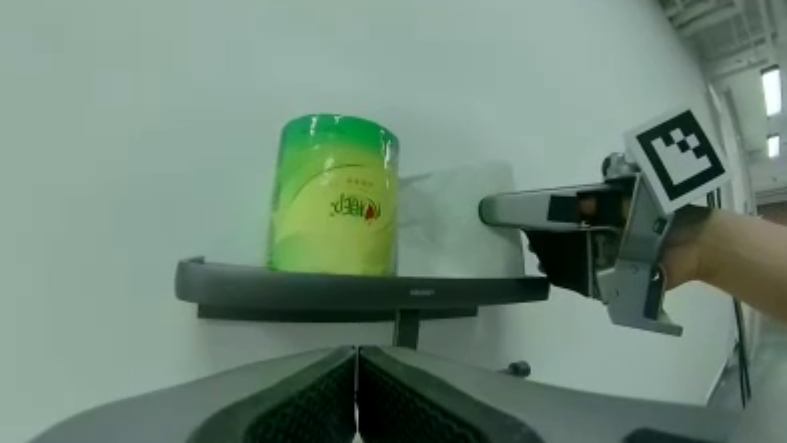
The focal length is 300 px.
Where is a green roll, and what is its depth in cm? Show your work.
Pixel: (337, 163)
Edge pixels: (275, 191), (395, 196)
Span in pixels = sqrt((395 - 275)^2 + (196 - 191)^2) = 120 px
True span ≈ 7.8 cm
Depth = focal length * true span / span in pixels = 300 * 7.8 / 120 = 19.5 cm
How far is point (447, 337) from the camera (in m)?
0.295
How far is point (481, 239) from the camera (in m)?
0.242
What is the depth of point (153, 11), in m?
0.234
